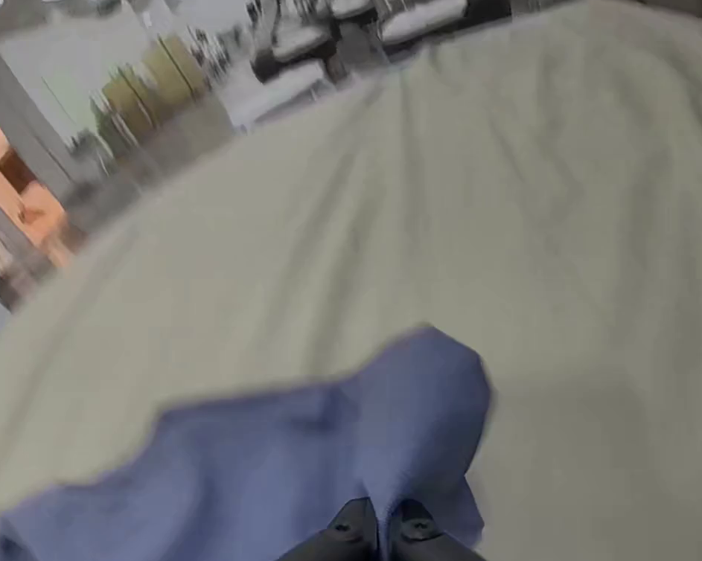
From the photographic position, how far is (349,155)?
46.9 cm

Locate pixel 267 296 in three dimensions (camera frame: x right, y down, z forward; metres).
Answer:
(-0.068, 0.012, 0.340)

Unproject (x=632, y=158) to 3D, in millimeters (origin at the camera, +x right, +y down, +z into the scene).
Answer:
(199, -94, 252)

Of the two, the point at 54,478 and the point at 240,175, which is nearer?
the point at 54,478

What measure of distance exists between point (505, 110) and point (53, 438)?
0.589 m

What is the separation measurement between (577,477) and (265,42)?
12.324ft

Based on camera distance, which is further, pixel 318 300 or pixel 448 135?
pixel 448 135

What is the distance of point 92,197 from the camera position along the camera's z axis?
225.66 inches

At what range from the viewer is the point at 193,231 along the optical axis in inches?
21.49

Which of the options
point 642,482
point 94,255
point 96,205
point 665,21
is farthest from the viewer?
point 96,205

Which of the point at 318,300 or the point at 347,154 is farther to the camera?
the point at 347,154

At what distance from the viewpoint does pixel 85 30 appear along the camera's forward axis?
5.649 metres

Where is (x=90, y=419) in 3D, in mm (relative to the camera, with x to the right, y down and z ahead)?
(-261, 129, 354)

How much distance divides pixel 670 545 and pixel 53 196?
8.133 m

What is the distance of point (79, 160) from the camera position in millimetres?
5845

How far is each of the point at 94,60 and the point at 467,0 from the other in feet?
23.137

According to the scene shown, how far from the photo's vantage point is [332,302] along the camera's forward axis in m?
0.293

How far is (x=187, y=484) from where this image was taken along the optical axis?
0.209 metres

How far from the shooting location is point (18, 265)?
6.091 metres

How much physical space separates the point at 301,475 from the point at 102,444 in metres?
0.247

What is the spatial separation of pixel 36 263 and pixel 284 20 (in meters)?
4.728

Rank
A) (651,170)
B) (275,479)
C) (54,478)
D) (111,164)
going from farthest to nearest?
(111,164) > (54,478) > (651,170) > (275,479)

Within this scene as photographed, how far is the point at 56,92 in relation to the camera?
5636mm
